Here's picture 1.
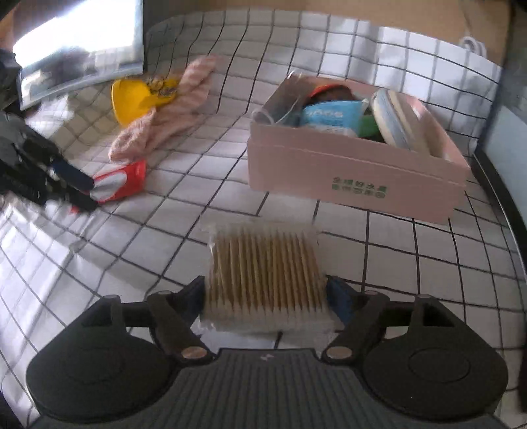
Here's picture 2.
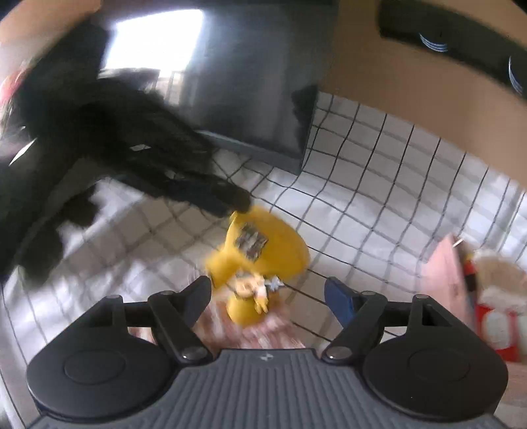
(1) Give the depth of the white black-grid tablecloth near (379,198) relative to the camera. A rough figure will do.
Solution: 33cm
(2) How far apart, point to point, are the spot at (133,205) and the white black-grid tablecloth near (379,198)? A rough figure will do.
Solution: 35cm
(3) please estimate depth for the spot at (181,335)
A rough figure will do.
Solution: 6cm
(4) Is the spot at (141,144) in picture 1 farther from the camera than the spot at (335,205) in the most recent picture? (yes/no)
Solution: No
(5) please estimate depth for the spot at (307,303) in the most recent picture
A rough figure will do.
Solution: 25cm
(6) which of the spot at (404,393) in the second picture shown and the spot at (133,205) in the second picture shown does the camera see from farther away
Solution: The spot at (133,205) in the second picture shown
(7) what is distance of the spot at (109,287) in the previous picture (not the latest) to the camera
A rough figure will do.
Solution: 16cm
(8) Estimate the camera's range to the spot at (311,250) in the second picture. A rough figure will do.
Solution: 32cm
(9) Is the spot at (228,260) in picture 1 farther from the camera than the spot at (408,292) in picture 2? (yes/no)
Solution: No
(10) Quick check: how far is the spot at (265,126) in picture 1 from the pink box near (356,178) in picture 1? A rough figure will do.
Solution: 9cm
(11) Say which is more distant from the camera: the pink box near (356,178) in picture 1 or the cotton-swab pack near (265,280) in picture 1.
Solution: The pink box
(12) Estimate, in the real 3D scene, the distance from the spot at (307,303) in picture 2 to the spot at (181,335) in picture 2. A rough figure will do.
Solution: 21cm
